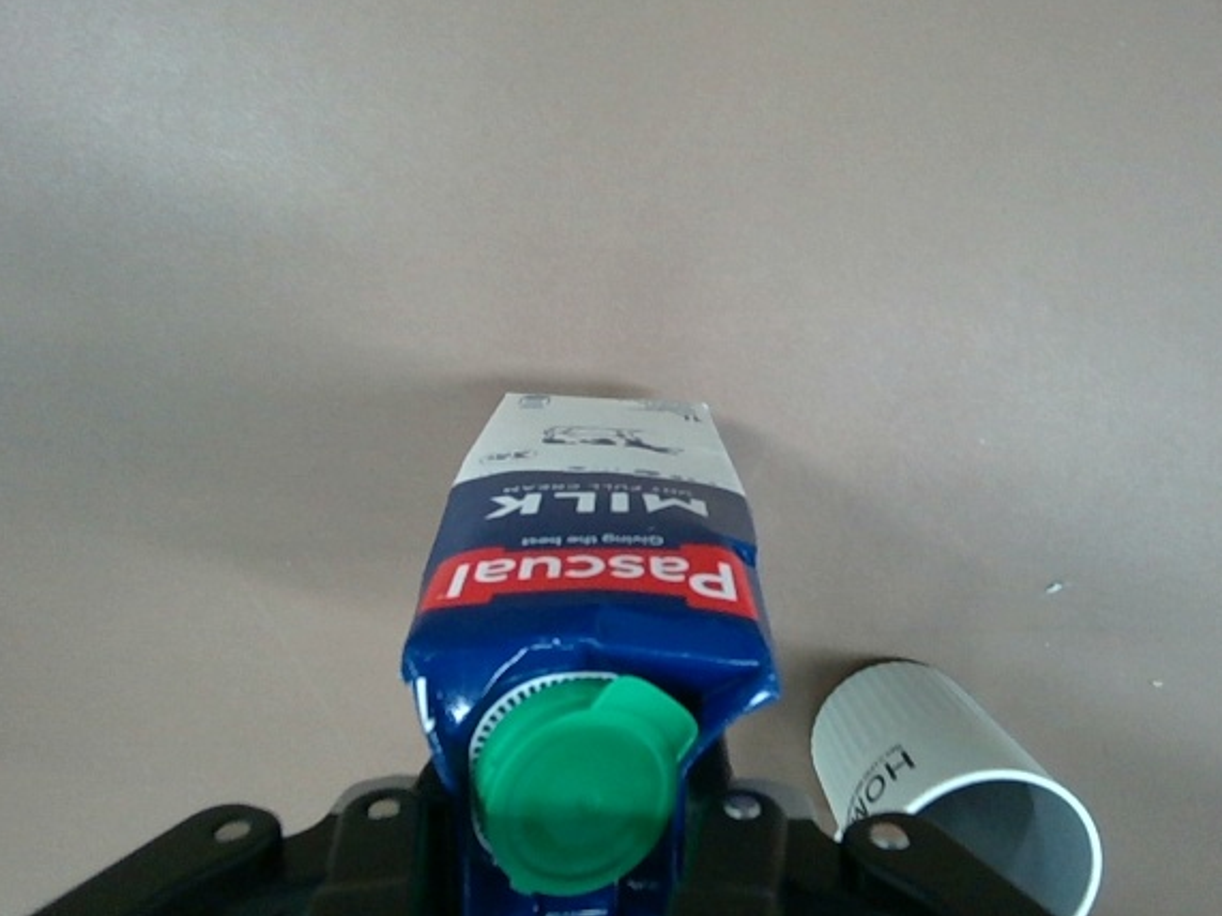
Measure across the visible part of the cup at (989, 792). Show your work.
True span ≈ 11.5 cm
Opposite edges: (815, 720), (1098, 837)
Span in the image = √((1098 - 815)² + (837 - 720)²) = 306 px
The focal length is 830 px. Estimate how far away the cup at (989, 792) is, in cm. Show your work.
Depth = focal length · true span / span in the image = 830 · 11.5 / 306 = 31.2 cm
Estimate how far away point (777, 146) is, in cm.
32.9
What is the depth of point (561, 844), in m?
0.12
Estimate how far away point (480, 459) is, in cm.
19.5
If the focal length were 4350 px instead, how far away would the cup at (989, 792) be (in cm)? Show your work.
Depth = focal length · true span / span in the image = 4350 · 11.5 / 306 = 163.5 cm
